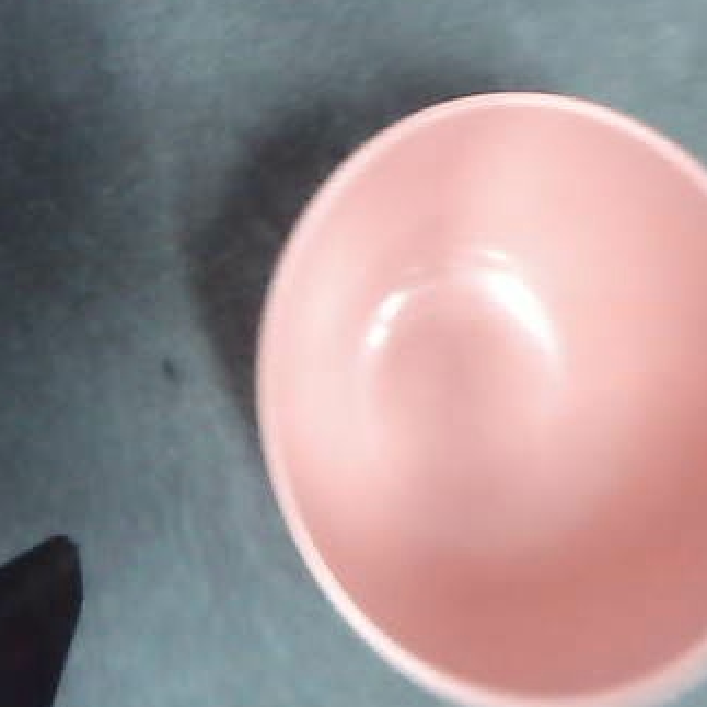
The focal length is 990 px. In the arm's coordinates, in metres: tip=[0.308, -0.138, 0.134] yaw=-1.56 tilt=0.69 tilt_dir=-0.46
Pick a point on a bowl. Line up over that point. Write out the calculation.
Bowl: pixel (535, 406)
Going straight down, the gripper lands at: (341, 564)
Error right in the picture ≈ 0.059 m
Error up in the picture ≈ 0.038 m
Picture right, in the arm's axes = (cos(yaw), sin(yaw)) = (cos(-1.56), sin(-1.56)) = (0.011, -1.000)
Picture up, in the arm's axes = (-sin(yaw), cos(yaw)) = (1.000, 0.011)
Move = error right × picture right + error up × picture up = 0.059 × (0.011, -1.000) + 0.038 × (1.000, 0.011) = (0.039, -0.059) m
Target = tip + move = (0.308, -0.138) + (0.039, -0.059) = (0.347, -0.197) m
Distance to move = √(0.039² + (-0.059)²) = 0.071 m
Lined up before moving (within 0.02 m)? 0.071 ≥ 0.02, so no
